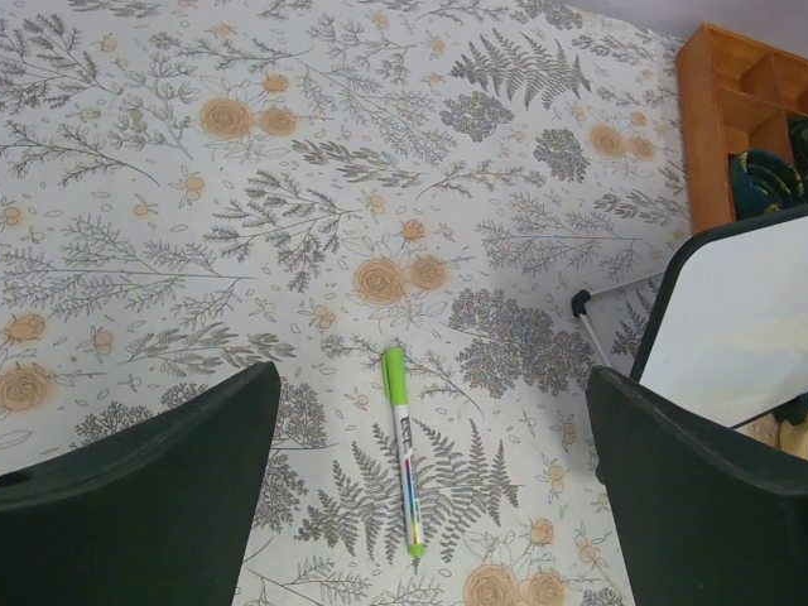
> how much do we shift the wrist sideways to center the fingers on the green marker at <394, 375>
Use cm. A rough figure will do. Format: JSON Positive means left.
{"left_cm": 3}
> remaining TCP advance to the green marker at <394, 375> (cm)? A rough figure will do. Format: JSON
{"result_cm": 13}
